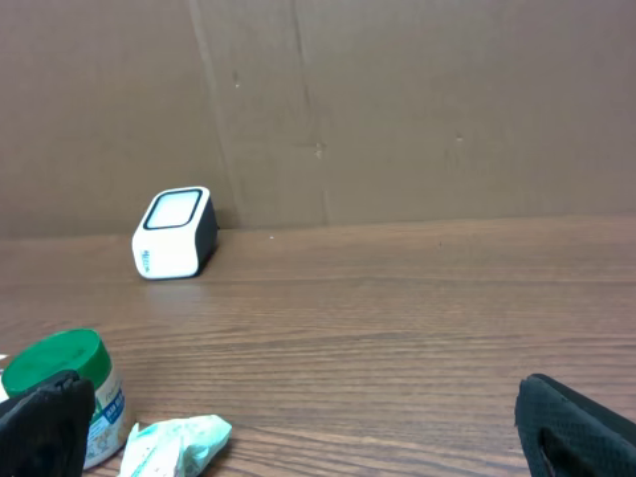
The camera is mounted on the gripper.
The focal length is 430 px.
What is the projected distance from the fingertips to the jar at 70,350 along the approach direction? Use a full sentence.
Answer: The gripper's remaining advance to be level with the jar at 70,350 is 17.7cm.
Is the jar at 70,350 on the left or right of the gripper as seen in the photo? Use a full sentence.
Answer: From the hand's current position, the jar at 70,350 is to the left.
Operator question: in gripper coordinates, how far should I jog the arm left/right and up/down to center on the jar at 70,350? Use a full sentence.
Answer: In the end effector's frame, pointing the fingers straight at the jar at 70,350 calls for a shift of 17.8cm to the left and 13.4cm down.
